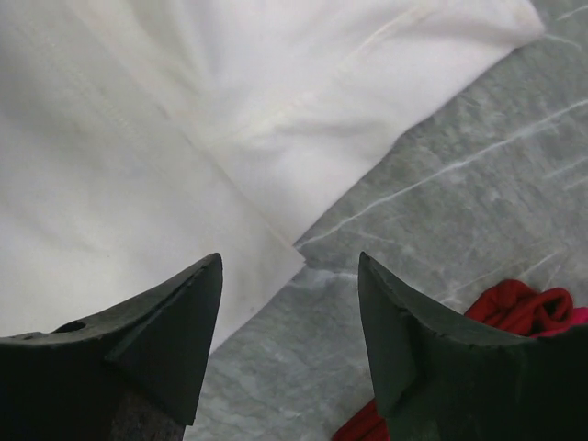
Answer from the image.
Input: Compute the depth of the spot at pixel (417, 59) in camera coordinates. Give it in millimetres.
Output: Measured from the camera, the spot at pixel (417, 59) is 224 millimetres away.
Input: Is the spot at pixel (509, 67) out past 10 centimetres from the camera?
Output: yes
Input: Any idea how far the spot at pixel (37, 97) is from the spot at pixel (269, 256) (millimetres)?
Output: The 3D distance between the spot at pixel (37, 97) and the spot at pixel (269, 256) comes to 145 millimetres.
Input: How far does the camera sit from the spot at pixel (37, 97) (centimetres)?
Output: The estimated depth of the spot at pixel (37, 97) from the camera is 17.2 centimetres.
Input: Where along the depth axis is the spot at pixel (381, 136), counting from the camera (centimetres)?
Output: The depth of the spot at pixel (381, 136) is 22.8 centimetres.
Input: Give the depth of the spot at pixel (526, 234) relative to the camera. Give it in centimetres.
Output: The camera is separated from the spot at pixel (526, 234) by 28.4 centimetres.
